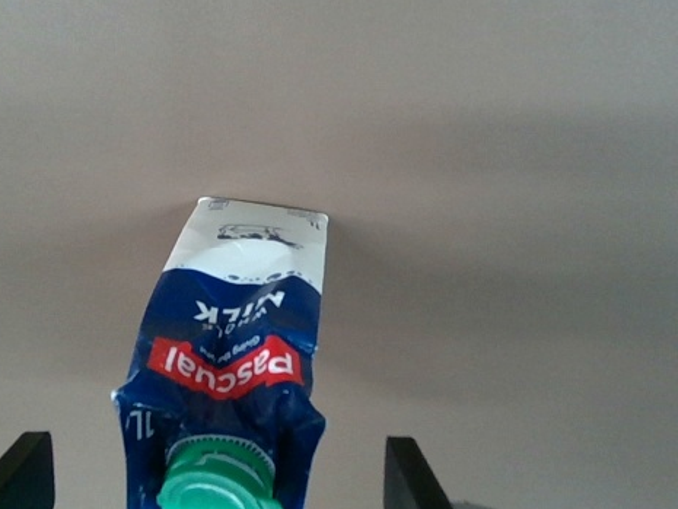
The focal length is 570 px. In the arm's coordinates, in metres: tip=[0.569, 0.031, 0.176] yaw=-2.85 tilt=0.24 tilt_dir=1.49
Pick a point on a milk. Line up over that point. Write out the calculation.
Milk: pixel (229, 374)
Where the gripper would land: (224, 449)
Error right in the image: about 0.000 m
Error up in the image: about 0.014 m
Image right, in the arm's axes = (cos(yaw), sin(yaw)) = (cos(-2.85), sin(-2.85)) = (-0.958, -0.287)
Image up, in the arm's axes = (-sin(yaw), cos(yaw)) = (0.287, -0.958)
Move = error right * image right + error up * image up = 0.000 * (-0.958, -0.287) + 0.014 * (0.287, -0.958) = (0.004, -0.013) m
New position = tip + move = (0.569, 0.031) + (0.004, -0.013) = (0.573, 0.018) m
Distance to move = sqrt(0.004^2 + (-0.013)^2) = 0.014 m
Lined up to begin with (within 0.02 m)? 0.014 < 0.02, so yes
